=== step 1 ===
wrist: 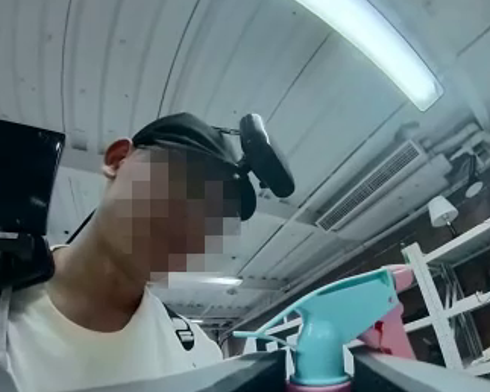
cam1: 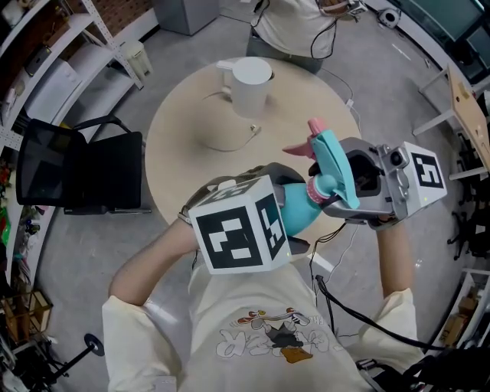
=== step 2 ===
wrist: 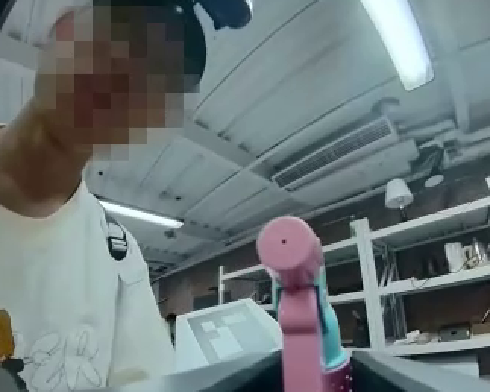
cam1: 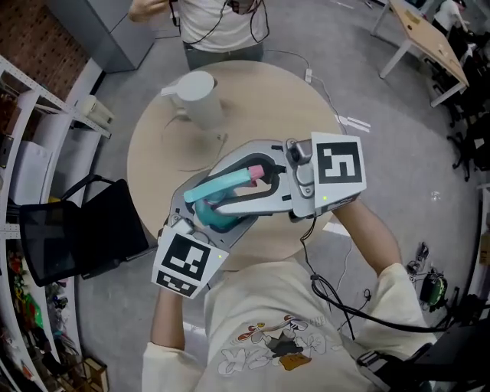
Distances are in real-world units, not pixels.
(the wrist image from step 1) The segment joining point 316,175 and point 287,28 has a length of 1.36 m.
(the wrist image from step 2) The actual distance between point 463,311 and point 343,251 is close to 1.25 m.
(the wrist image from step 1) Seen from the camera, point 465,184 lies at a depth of 1.61 m.
